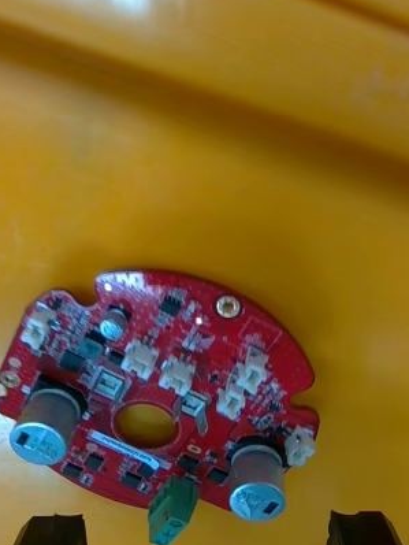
<question>whats closer to the camera the point at (x=307, y=404) or the point at (x=162, y=4)
Options: the point at (x=162, y=4) | the point at (x=307, y=404)</question>
<answer>the point at (x=162, y=4)</answer>
